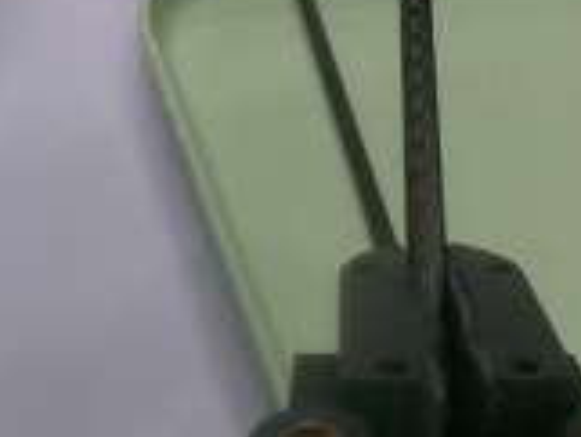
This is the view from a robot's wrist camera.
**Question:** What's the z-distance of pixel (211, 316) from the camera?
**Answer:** 18.5 centimetres.

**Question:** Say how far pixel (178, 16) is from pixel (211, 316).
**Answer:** 9.7 centimetres.

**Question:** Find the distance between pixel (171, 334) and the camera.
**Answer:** 18.0 centimetres.

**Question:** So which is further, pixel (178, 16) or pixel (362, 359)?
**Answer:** Pixel (178, 16).

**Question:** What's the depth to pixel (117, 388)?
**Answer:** 17.1 centimetres.

